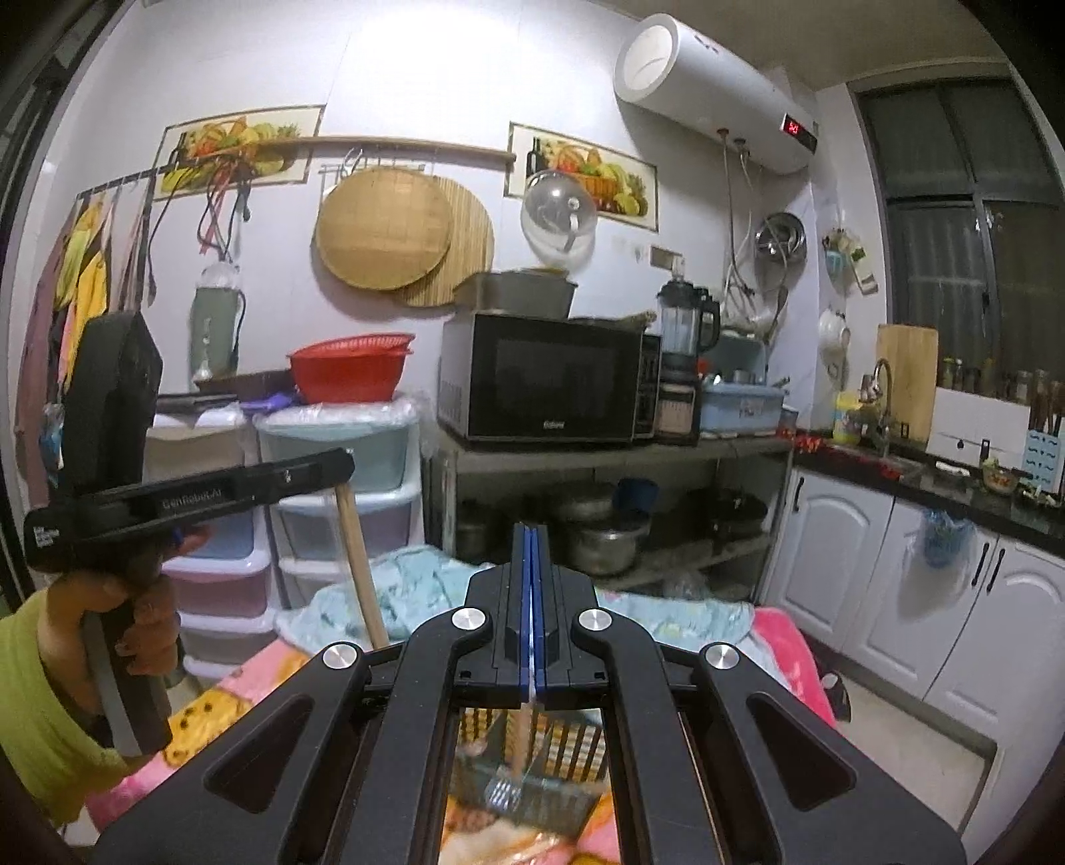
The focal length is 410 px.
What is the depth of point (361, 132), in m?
0.871
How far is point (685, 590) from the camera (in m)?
1.105
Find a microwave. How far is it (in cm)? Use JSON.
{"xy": [516, 376], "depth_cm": 81.6}
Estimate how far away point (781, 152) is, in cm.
111.5
